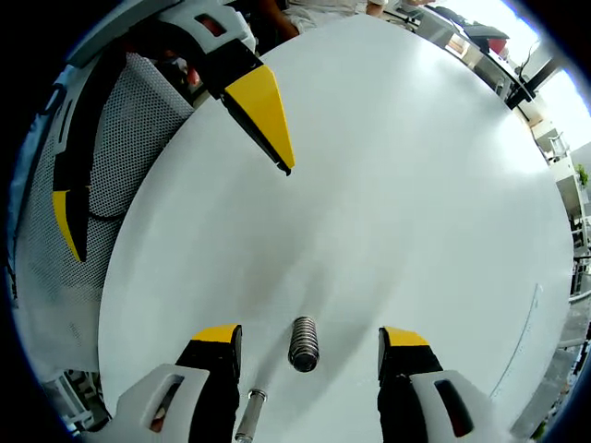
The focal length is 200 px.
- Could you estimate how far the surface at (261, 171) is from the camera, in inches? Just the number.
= 6
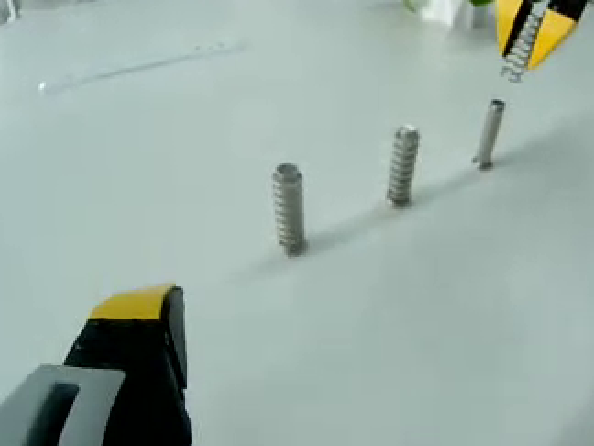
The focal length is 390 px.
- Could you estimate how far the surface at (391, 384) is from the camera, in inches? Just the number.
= 7
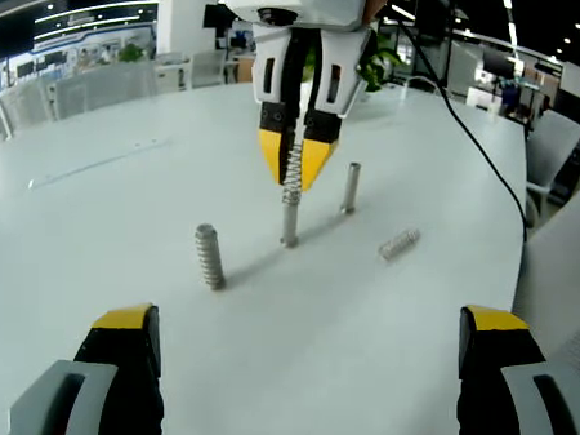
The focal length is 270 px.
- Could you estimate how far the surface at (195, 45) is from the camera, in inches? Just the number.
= 157
